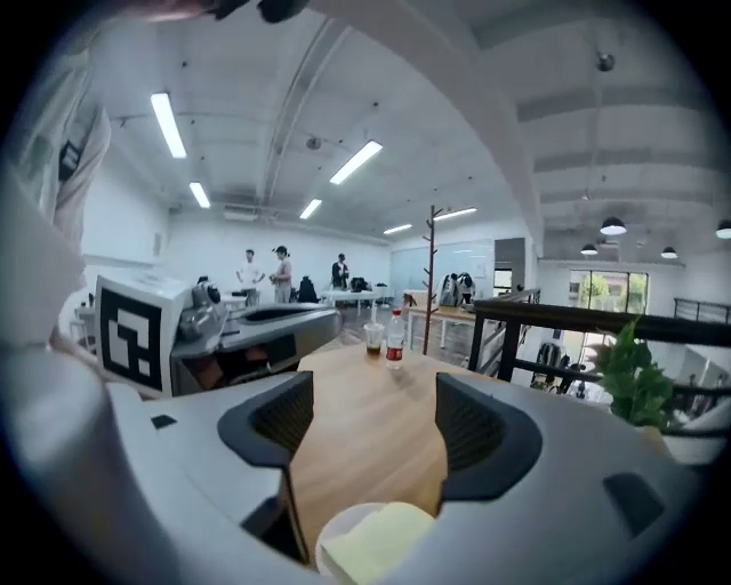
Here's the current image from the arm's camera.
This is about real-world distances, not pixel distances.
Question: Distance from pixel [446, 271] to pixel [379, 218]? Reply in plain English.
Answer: roughly 3.34 metres

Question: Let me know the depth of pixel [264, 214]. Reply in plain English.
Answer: Maybe 4.72 metres.

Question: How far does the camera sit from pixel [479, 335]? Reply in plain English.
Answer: Roughly 0.67 metres.

